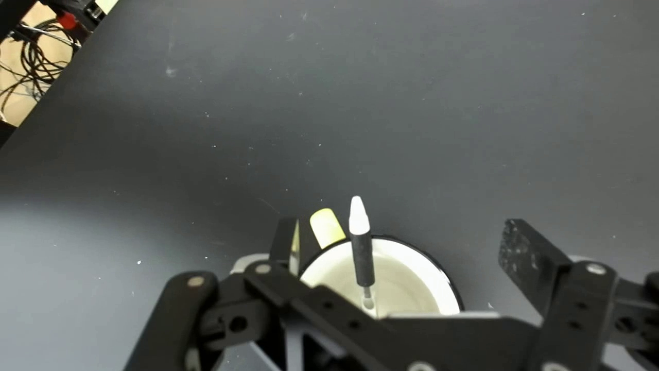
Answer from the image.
> Compare the depth of the spot at pixel column 21, row 42 and the spot at pixel column 265, row 67; which is closer to the camera?
the spot at pixel column 265, row 67
> How far off is the spot at pixel column 220, row 306 from whoever took this picture? Roughly is fine.
11 centimeters
> What depth would a depth sensor at the camera report for the spot at pixel column 479, row 118? Roughly is fine.
32 centimeters
> What is the distance between the camera and the spot at pixel column 114, row 175? Roughly is fine.
35 centimeters
> How far is the spot at pixel column 144, row 238 from me, looking through this camera? Roughly is fine.
32 centimeters
